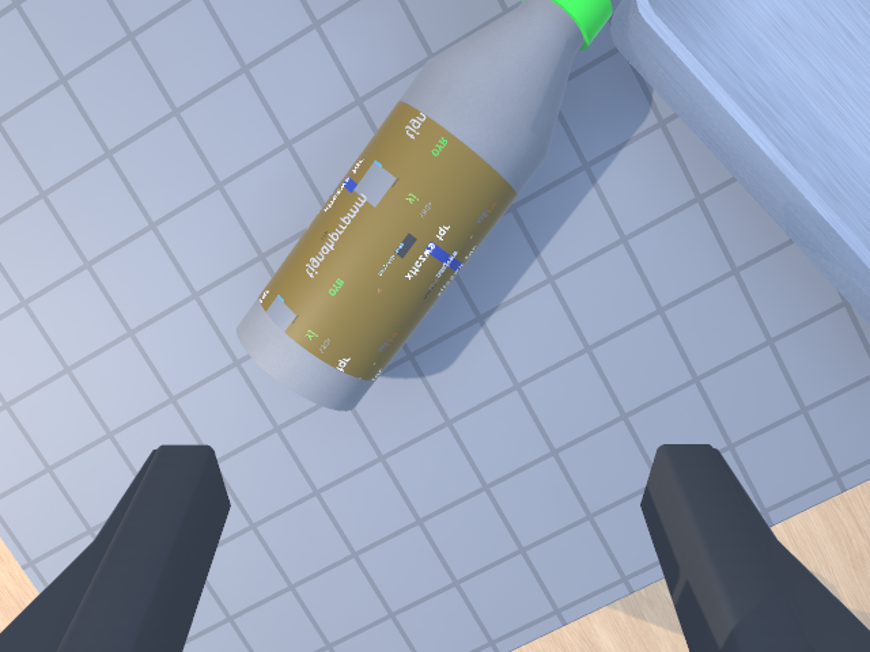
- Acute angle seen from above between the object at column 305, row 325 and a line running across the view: 53 deg
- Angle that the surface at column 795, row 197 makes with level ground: 89 deg
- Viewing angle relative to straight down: 9 deg
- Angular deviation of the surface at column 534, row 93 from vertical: 54 deg
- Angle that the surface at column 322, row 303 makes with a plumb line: 82 deg
